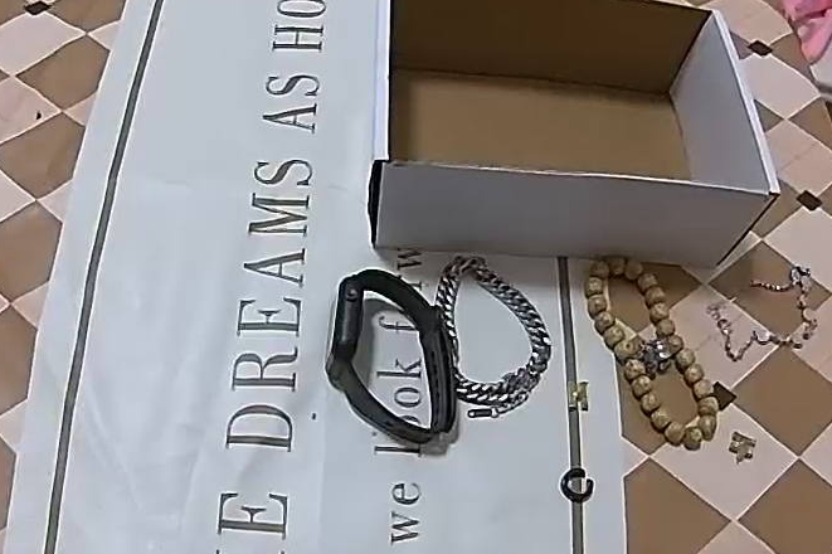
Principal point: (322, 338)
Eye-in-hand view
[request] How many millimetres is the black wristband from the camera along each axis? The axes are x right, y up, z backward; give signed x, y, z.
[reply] (18, 30, -337)
